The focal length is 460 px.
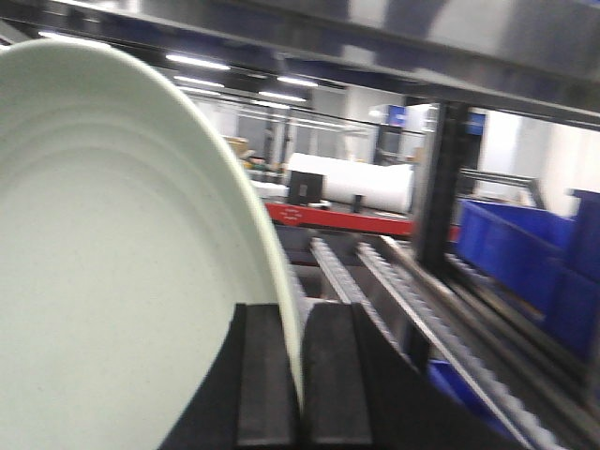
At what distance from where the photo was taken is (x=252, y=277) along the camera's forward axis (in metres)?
0.129

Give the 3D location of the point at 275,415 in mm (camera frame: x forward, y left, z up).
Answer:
(75, 4, -33)

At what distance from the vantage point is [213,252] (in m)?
0.143

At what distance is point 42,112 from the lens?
0.527 feet

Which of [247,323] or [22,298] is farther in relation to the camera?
[22,298]

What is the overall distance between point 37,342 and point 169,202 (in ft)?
0.243

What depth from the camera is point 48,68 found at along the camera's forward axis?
0.482 feet

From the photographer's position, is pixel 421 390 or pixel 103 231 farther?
pixel 103 231

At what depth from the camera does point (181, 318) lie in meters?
0.149

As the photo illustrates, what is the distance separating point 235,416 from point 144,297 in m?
0.092

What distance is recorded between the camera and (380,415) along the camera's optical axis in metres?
0.071

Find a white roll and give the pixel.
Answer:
(352, 183)

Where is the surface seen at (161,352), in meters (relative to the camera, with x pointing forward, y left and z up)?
(0.151, 0.044, -0.046)

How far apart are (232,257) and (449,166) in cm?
103.4

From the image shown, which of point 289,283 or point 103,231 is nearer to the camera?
point 289,283

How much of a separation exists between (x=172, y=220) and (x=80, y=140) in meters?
0.045

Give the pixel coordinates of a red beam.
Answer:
[347,222]

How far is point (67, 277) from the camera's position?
166 mm

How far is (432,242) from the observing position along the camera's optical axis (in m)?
1.145
